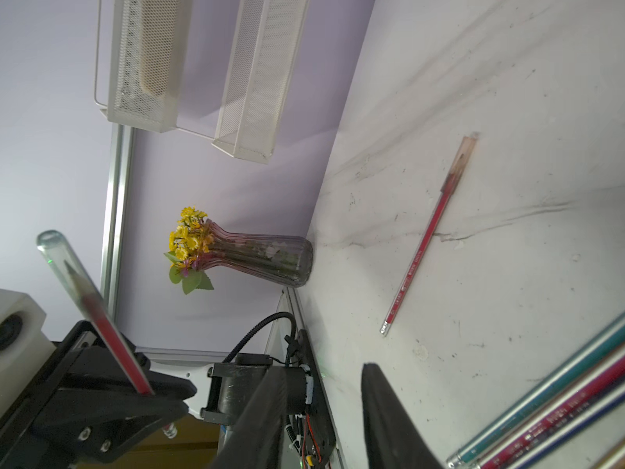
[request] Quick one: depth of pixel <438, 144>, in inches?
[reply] 10.2in
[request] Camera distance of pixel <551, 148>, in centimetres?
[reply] 16.1cm
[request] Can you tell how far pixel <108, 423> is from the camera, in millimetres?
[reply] 189mm
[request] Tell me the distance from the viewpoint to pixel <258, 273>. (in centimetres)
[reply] 53.5cm
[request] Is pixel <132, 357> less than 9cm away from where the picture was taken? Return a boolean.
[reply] false
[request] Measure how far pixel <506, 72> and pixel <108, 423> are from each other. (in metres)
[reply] 0.381m
